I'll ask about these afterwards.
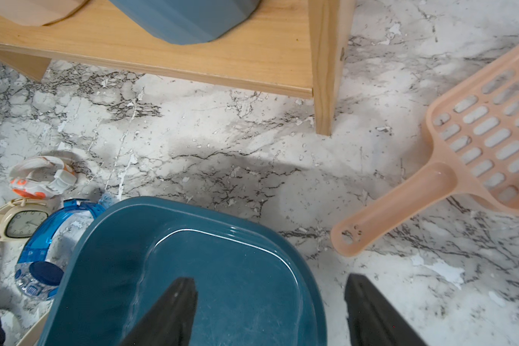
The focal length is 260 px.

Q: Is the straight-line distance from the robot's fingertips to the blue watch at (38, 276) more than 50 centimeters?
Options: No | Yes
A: No
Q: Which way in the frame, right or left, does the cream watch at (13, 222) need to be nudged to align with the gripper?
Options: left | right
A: right
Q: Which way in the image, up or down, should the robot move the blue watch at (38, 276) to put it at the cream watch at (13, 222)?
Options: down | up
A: up
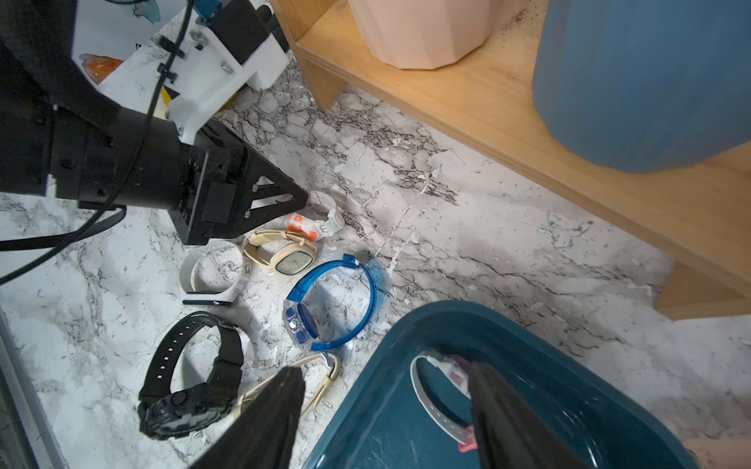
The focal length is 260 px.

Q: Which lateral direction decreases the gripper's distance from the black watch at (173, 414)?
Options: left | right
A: left
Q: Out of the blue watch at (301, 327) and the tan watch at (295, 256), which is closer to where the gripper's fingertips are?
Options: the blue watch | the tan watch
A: the blue watch
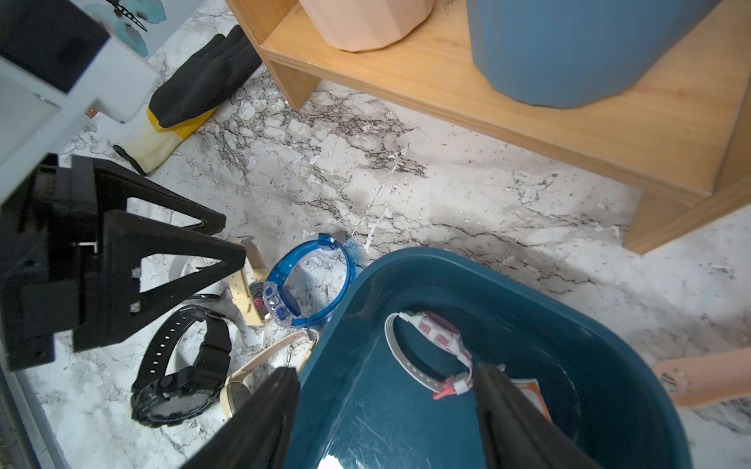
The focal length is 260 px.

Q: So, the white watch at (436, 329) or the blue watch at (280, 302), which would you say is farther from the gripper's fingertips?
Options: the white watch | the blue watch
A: the blue watch
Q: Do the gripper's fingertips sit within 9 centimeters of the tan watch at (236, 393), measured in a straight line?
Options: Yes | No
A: No
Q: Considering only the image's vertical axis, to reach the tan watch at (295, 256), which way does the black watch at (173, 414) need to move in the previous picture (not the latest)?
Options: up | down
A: up
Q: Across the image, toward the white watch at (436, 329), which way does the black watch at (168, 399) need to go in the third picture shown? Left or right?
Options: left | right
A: right
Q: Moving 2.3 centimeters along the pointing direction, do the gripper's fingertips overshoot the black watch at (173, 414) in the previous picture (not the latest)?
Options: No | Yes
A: No
